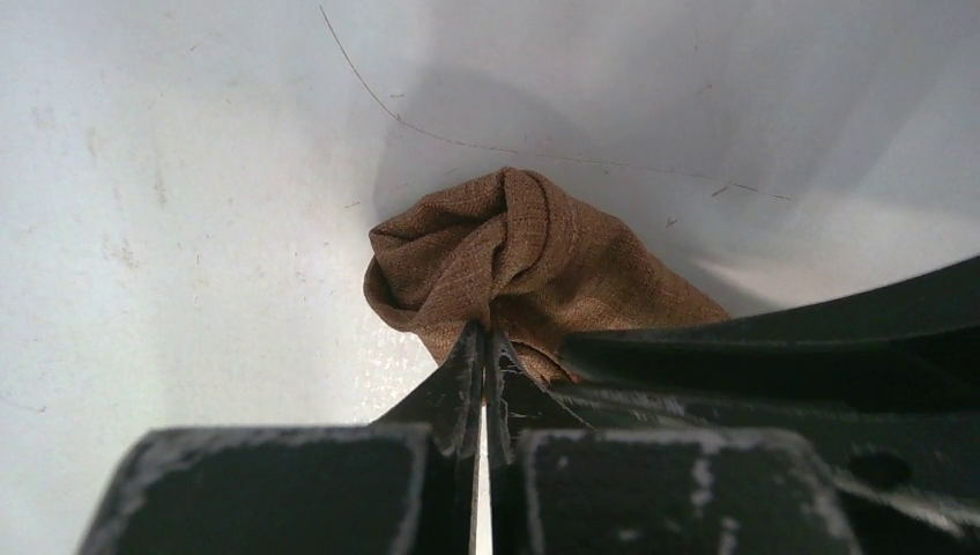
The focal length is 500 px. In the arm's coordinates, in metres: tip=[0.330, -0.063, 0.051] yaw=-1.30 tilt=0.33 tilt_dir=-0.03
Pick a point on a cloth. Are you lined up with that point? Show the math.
Cloth: pixel (502, 253)
Spot straight below the gripper: (476, 268)
Gap right in the picture ≈ 0.005 m
Gap up in the picture ≈ 0.025 m
Picture right, in the arm's axes = (cos(yaw), sin(yaw)) = (cos(-1.30), sin(-1.30)) = (0.267, -0.964)
Picture up, in the arm's axes = (-sin(yaw), cos(yaw)) = (0.964, 0.267)
Move = gap right · picture right + gap up · picture up = 0.005 · (0.267, -0.964) + 0.025 · (0.964, 0.267) = (0.025, 0.002) m
Target = tip + move = (0.330, -0.063) + (0.025, 0.002) = (0.355, -0.061) m
Length of the move = √(0.025² + 0.002²) = 0.025 m
Lined up (within 0.02 m)? 0.025 ≥ 0.02, so no
